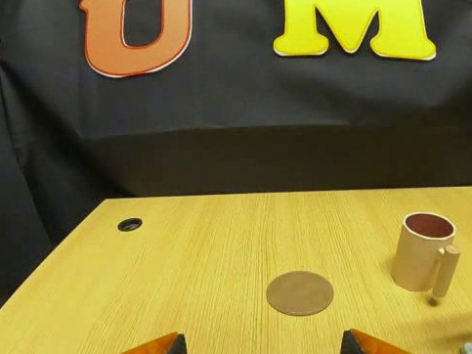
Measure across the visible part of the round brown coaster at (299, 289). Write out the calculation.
Real span ≈ 8.4 cm
Edges: (266, 293), (332, 293)
Span in pixels = 332 - 266 = 66 px
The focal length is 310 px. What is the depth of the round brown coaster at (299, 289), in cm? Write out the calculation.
Distance from the camera = focal length × real span / span in pixels = 310 × 8.4 / 66 = 39.5 cm
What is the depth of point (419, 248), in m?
0.340
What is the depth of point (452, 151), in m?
0.630
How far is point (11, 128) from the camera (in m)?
0.536
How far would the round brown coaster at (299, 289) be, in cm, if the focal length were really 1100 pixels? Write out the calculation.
Distance from the camera = focal length × real span / span in pixels = 1100 × 8.4 / 66 = 140.0 cm
